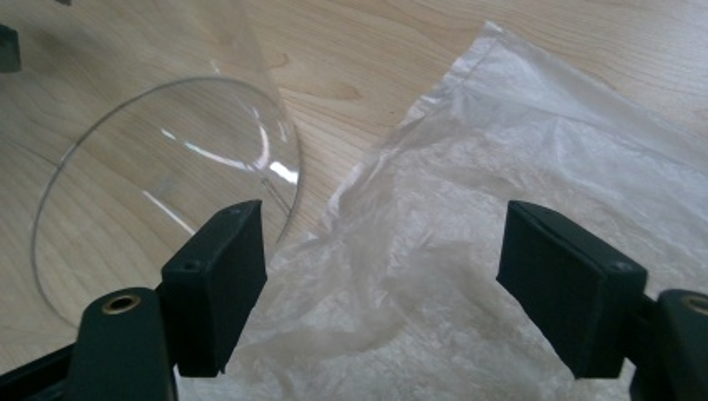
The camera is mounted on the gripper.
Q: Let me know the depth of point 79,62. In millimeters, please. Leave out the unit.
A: 235
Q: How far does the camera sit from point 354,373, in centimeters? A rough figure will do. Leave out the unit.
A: 12
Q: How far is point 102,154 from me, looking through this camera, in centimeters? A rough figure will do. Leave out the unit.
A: 19
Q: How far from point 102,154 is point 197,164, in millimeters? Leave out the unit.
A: 61
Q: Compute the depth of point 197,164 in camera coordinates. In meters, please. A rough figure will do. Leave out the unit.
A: 0.18
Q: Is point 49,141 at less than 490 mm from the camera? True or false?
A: True.
